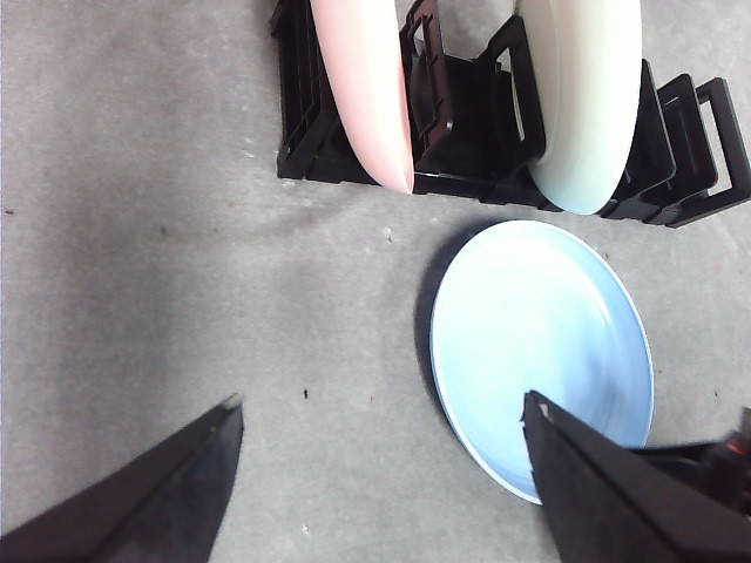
By how much should the gripper move forward to bring its tips level with the rack at (x=471, y=119)? A rough figure will do.
13 in
In order to align with the rack at (x=471, y=119), should the arm translate left or right?
Right
Would you say the blue plate at (x=539, y=351) is less than 5 in from the gripper's fingertips?
No
